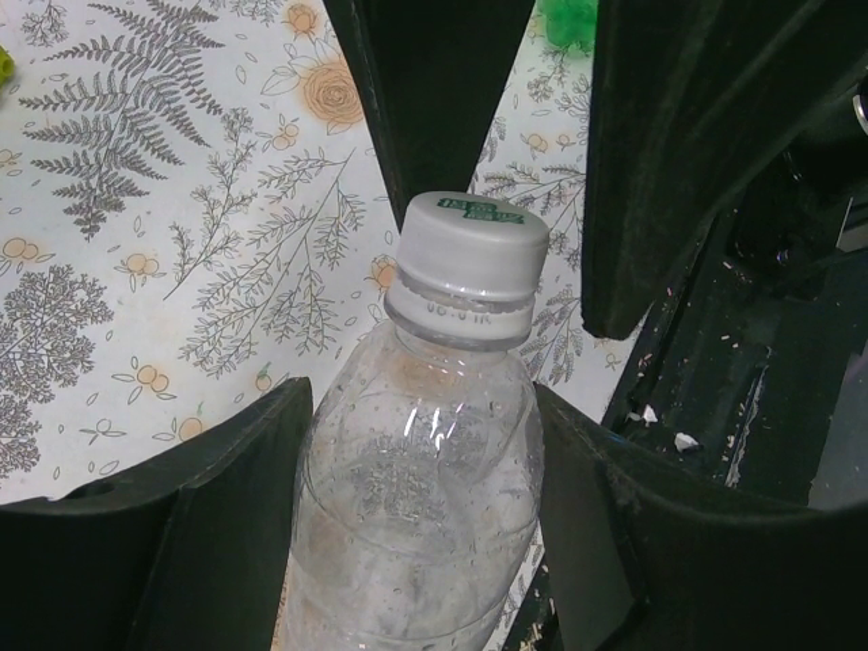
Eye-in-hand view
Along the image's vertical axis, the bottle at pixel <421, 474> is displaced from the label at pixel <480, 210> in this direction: down.
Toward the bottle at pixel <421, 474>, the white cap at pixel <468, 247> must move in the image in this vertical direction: down.
